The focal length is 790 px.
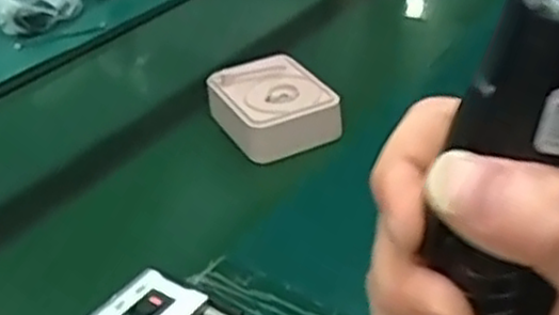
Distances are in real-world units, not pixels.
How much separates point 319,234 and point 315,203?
0.033m

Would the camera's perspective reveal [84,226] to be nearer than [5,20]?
Yes

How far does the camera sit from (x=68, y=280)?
2.831 feet

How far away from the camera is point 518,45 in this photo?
0.175 metres

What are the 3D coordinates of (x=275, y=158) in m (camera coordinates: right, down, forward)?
(-0.003, 0.001, 0.766)

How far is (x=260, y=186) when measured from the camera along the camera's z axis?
80.7cm

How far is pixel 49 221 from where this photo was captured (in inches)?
33.89

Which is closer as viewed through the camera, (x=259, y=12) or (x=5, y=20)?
(x=5, y=20)

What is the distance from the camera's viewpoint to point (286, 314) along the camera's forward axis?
56.7 centimetres

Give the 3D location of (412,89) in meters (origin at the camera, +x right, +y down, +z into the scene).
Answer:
(0.181, -0.093, 1.066)

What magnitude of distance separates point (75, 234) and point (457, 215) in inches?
28.97

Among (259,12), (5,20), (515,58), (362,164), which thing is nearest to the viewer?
(515,58)

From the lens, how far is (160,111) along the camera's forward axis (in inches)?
33.42

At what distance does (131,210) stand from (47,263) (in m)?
0.100

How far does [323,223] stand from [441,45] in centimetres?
39.3

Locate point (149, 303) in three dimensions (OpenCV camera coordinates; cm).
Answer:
(-5.9, 6.7, 37.6)

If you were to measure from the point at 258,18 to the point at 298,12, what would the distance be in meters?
0.058

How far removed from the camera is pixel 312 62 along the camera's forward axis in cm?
112.9

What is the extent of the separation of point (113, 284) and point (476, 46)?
54.7 cm

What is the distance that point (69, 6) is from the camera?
1033mm

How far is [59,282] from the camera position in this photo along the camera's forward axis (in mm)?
861

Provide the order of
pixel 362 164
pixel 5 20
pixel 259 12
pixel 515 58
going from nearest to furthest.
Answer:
pixel 515 58 < pixel 362 164 < pixel 5 20 < pixel 259 12

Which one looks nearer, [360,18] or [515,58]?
[515,58]
